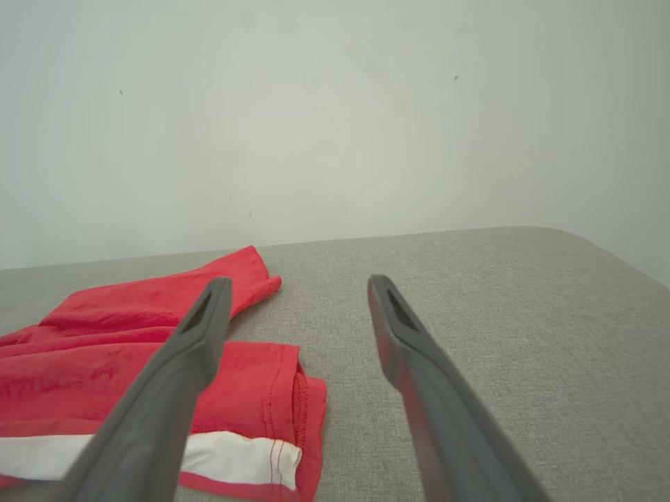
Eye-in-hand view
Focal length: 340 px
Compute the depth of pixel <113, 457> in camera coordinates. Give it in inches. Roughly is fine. Around 2 in.
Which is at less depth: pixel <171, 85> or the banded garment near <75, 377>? The banded garment near <75, 377>.
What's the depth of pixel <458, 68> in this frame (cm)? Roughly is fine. Around 59 cm.
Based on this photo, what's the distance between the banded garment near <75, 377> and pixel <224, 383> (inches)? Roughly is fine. Around 4 in.
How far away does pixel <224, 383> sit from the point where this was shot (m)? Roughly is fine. Around 0.21 m.
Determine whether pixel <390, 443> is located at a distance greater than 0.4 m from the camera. No.
